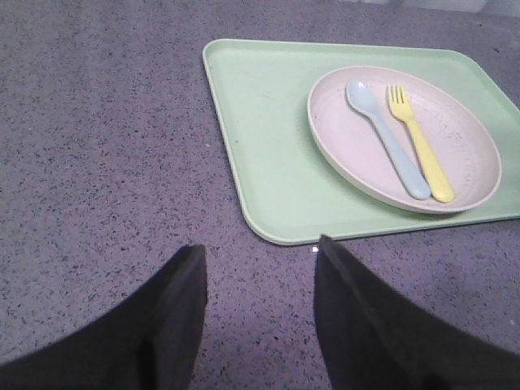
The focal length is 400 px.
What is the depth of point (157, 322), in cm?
7.6
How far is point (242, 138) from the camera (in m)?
0.38
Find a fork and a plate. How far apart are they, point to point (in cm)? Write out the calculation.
Fork: at (401, 110), depth ≈ 45.2 cm
Plate: at (345, 136), depth ≈ 40.9 cm
Gap in the image plane ≈ 8.0 cm
Depth gap = 45.2 − 40.9 = 4.3 cm
Straight-line distance = √(gap in the image plane² + depth gap²) = √(8.0² + 4.3²) = 9.1 cm
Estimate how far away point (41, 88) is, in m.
0.36
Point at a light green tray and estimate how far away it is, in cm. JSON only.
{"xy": [295, 198], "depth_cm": 34.6}
